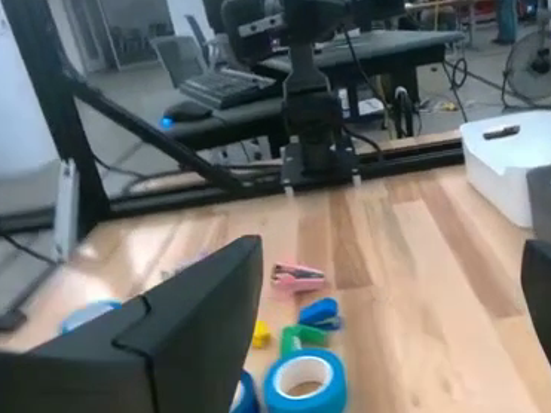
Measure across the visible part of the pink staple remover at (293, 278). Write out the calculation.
Real span: about 5.4 cm
Endpoints: (272, 278), (324, 278)
Span in the image = 324 - 272 = 52 px
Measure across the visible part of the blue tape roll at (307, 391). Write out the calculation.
Real span: about 5.8 cm
Endpoints: (264, 398), (345, 386)
Span in the image = sqrt((345 - 264)^2 + (398 - 386)^2) = 82 px
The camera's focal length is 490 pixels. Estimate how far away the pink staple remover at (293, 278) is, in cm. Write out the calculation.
Distance from the camera = focal length * real span / span in the image = 490 * 5.4 / 52 = 50.9 cm
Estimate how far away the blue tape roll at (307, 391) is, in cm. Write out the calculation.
Distance from the camera = focal length * real span / span in the image = 490 * 5.8 / 82 = 34.7 cm
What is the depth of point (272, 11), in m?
0.483
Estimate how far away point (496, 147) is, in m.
0.710
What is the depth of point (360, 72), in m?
1.144
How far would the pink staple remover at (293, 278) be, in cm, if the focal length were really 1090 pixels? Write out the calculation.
Distance from the camera = focal length * real span / span in the image = 1090 * 5.4 / 52 = 113.2 cm
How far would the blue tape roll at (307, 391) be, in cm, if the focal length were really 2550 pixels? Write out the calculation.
Distance from the camera = focal length * real span / span in the image = 2550 * 5.8 / 82 = 180.4 cm
